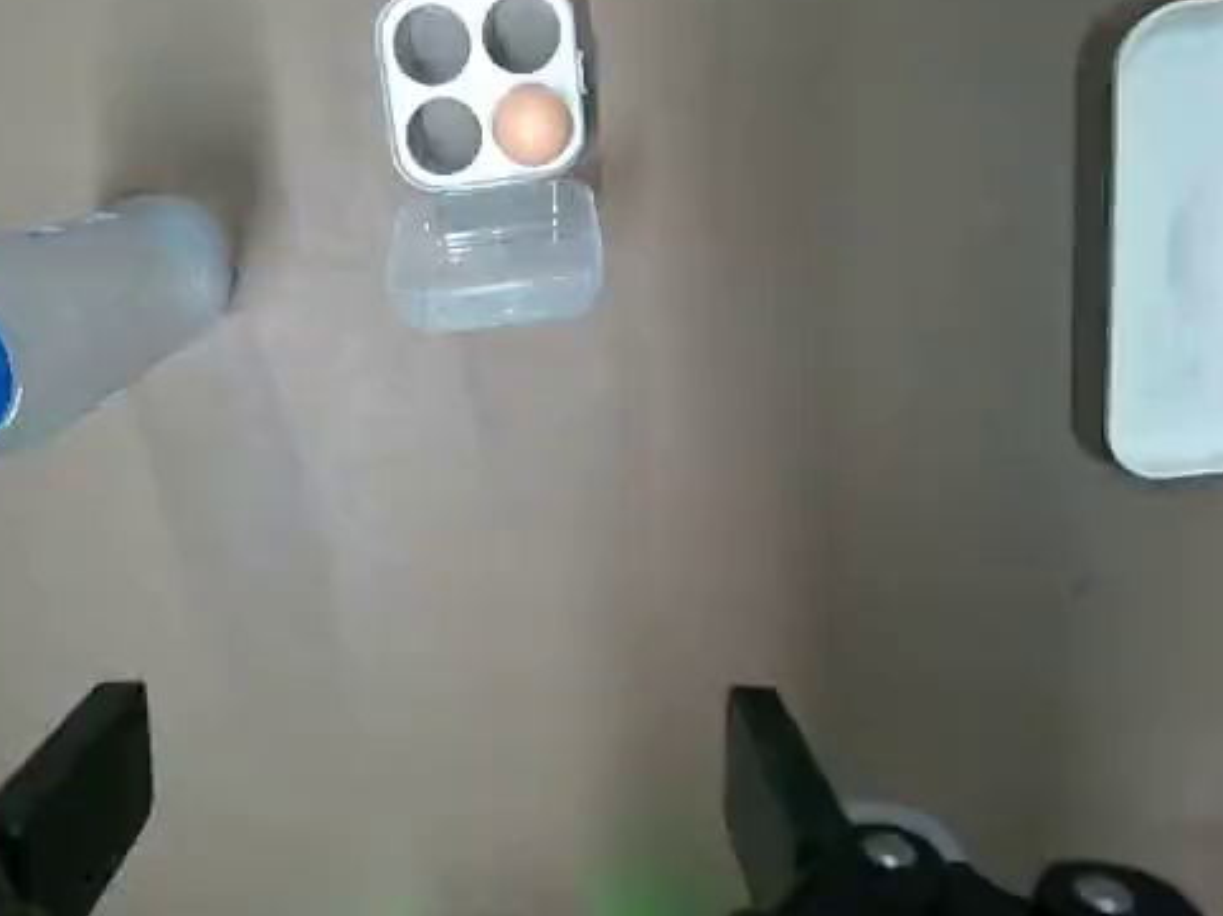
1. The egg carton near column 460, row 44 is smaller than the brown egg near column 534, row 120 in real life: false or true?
false
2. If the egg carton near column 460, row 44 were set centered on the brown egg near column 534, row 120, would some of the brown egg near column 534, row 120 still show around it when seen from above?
no
